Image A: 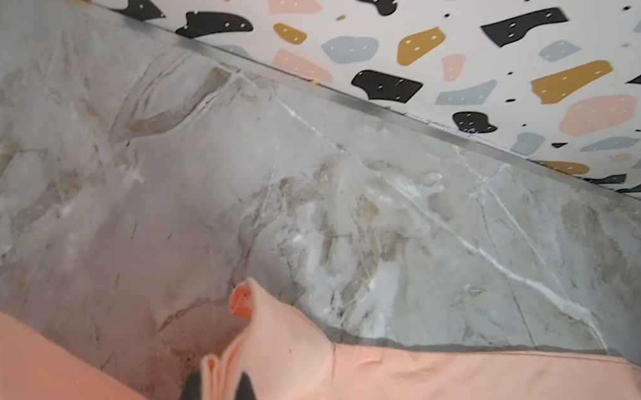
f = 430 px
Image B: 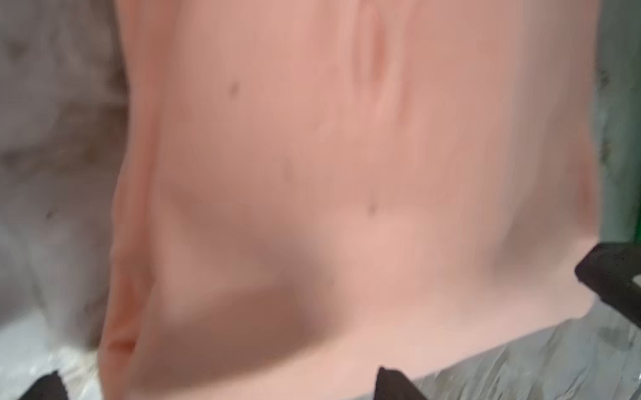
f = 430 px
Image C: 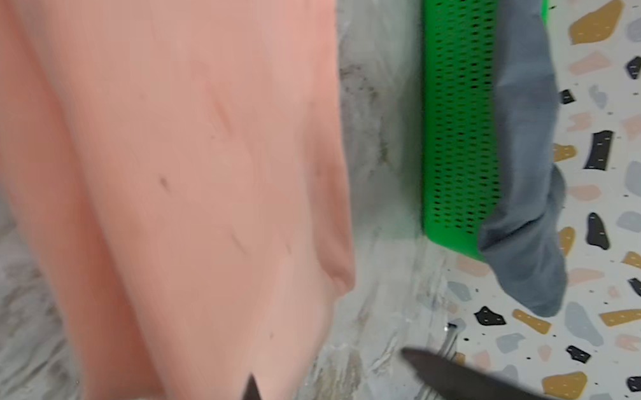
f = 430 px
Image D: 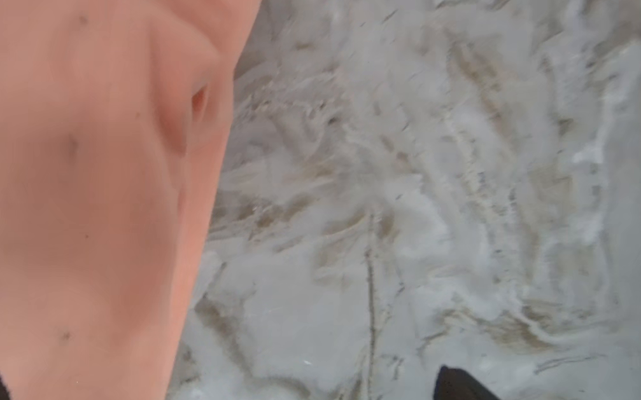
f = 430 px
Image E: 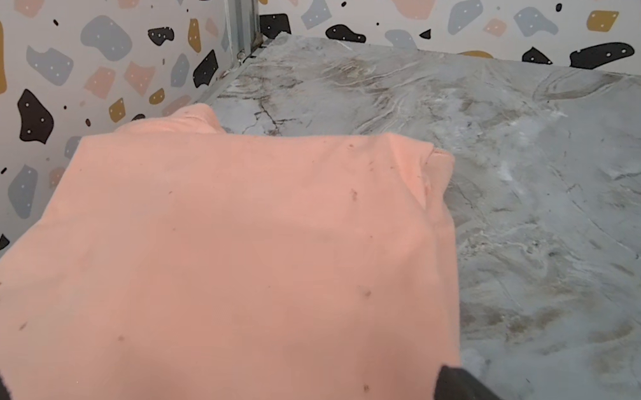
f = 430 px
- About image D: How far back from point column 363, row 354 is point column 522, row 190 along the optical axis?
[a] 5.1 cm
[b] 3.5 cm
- [a] 5.1 cm
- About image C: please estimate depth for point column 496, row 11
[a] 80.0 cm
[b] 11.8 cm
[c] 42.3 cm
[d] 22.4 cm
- [c] 42.3 cm
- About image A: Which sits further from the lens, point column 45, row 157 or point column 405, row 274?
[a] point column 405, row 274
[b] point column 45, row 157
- [a] point column 405, row 274
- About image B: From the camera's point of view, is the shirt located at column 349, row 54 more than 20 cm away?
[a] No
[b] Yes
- [a] No
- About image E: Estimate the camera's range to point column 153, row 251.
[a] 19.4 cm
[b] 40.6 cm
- [a] 19.4 cm
